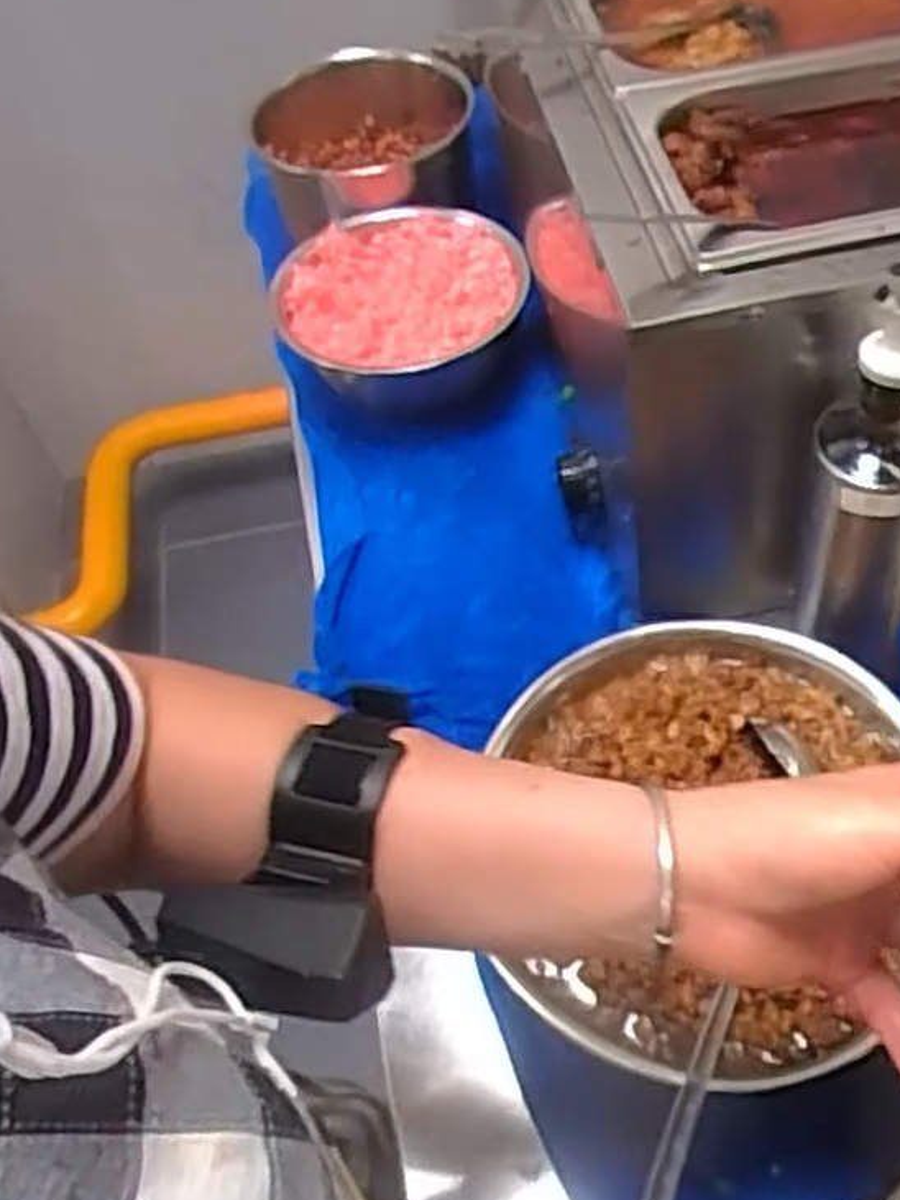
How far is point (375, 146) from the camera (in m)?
0.852
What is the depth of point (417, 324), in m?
0.779
